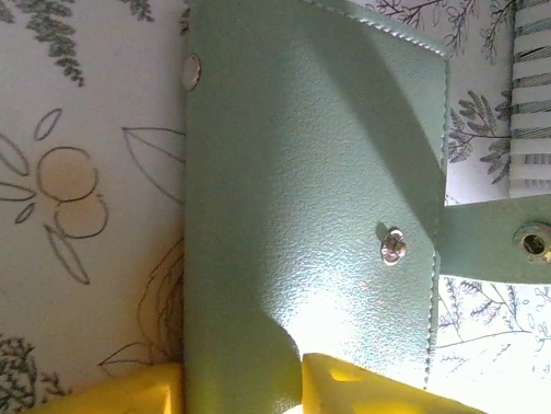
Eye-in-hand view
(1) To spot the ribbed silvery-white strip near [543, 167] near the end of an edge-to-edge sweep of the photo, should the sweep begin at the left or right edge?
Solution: left
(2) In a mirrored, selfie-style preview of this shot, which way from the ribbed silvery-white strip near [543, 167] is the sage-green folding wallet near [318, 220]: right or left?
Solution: right
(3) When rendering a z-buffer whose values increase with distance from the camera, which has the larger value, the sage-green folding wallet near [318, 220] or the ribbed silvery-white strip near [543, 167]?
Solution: the ribbed silvery-white strip
